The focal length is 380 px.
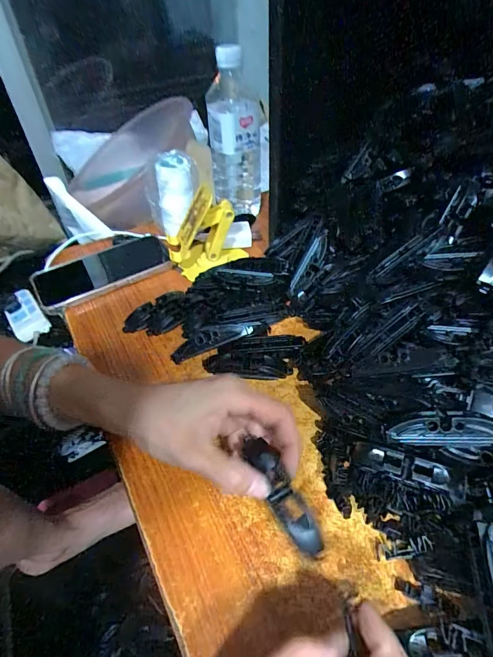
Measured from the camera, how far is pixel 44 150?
1067 millimetres

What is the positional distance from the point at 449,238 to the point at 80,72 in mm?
1478

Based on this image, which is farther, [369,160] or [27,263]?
[27,263]

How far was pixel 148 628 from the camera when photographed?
0.590 metres

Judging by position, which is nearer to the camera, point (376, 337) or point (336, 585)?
point (336, 585)

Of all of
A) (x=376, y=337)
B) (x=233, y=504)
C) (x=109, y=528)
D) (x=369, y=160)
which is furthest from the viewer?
(x=109, y=528)

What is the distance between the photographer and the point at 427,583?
234mm

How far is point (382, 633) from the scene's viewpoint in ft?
0.563

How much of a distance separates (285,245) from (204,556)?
1.046 ft

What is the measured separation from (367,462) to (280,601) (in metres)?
0.105

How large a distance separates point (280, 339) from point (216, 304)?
8.9cm

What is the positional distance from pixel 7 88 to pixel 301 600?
1.264 meters

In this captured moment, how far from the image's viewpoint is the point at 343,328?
1.180ft

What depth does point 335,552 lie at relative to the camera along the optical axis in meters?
0.254

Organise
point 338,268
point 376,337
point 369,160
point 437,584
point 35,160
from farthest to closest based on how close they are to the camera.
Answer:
point 35,160, point 369,160, point 338,268, point 376,337, point 437,584

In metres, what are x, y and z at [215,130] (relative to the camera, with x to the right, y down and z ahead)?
(-0.039, -0.252, 0.481)

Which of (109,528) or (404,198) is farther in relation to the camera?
(109,528)

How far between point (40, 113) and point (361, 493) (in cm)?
122.4

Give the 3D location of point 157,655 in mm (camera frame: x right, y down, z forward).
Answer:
(-134, 494, 570)

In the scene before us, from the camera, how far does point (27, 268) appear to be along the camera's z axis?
114.1 centimetres

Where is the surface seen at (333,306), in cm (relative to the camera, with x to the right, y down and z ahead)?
(8.9, -2.2, 38.7)

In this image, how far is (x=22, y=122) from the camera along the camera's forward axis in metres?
1.023

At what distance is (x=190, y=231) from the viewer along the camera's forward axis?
44.8 cm
